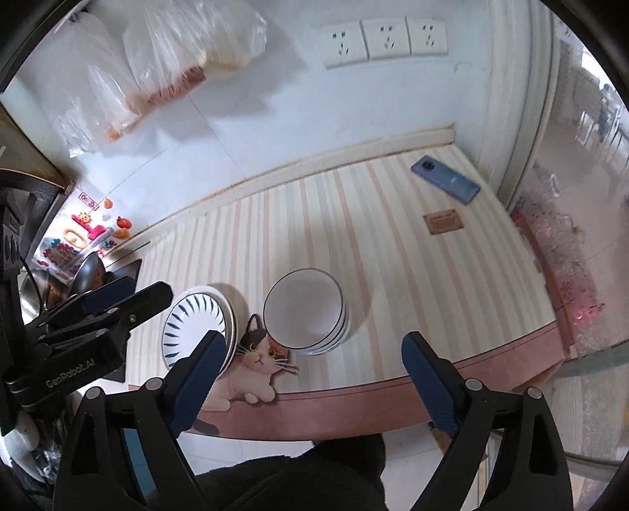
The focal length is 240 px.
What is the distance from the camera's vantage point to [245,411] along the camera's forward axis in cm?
37.1

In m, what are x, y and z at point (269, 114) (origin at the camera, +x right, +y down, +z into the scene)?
(-0.093, -0.320, 0.433)

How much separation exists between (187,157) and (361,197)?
16.48 inches

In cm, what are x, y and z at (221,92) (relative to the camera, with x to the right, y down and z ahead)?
(-18.1, -34.4, 36.4)

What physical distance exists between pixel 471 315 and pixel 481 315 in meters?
0.021

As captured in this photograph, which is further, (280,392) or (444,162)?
(444,162)

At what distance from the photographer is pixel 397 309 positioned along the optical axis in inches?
15.01

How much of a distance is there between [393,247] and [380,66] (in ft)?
1.222

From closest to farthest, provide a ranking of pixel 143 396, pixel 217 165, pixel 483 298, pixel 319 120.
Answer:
pixel 143 396 < pixel 483 298 < pixel 319 120 < pixel 217 165

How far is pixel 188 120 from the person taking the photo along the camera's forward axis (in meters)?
0.400

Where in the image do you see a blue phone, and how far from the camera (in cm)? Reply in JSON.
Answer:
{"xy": [446, 179], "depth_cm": 45.6}

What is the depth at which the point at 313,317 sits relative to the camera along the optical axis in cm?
31.8

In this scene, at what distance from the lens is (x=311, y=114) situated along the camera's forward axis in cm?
44.6

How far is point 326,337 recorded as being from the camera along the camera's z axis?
299 millimetres

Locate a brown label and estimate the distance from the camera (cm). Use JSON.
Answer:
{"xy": [442, 222], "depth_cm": 42.2}

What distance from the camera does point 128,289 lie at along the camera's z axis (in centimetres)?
17.9

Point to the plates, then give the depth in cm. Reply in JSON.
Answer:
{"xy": [197, 322], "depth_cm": 46.4}

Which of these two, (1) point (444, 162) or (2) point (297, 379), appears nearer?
(2) point (297, 379)

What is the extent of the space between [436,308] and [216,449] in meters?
1.381

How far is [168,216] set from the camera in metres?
0.635
